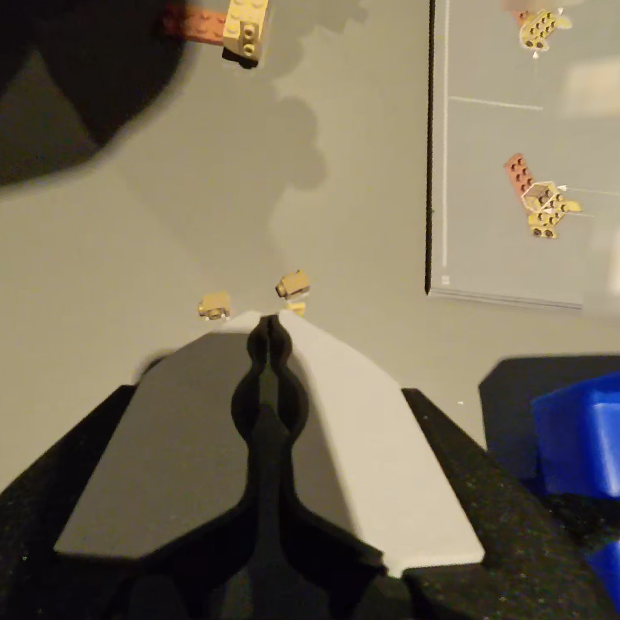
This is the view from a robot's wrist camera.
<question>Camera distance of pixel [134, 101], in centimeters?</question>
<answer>20.0 cm</answer>
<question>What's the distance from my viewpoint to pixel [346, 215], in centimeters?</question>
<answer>19.5 cm</answer>
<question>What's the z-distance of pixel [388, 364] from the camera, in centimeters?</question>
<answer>17.6 cm</answer>
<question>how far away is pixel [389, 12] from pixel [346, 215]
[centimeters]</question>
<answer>11.2 cm</answer>
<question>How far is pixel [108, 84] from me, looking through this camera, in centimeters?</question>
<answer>20.2 cm</answer>
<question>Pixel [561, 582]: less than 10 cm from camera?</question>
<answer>yep</answer>
